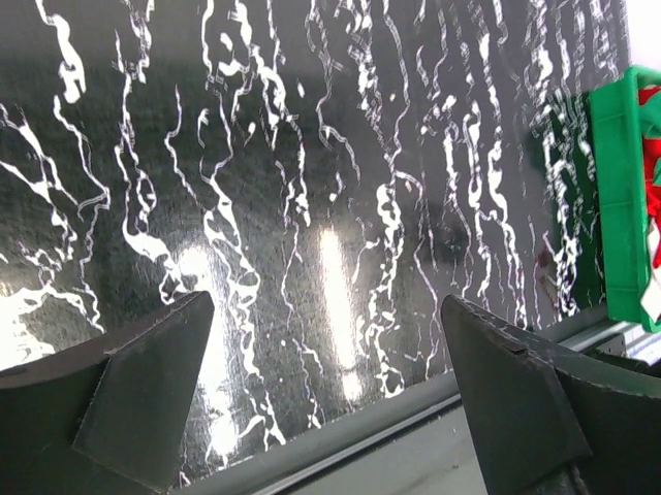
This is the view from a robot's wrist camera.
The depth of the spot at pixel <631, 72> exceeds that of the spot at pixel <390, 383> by 0.149 m.
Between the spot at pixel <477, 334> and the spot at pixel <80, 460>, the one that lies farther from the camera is the spot at pixel <477, 334>.
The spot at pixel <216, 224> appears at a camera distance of 0.305 m.
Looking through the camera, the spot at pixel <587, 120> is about 0.593 m away.
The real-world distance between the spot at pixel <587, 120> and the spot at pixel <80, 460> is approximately 0.712 m.
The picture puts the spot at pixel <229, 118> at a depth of 0.312 m.
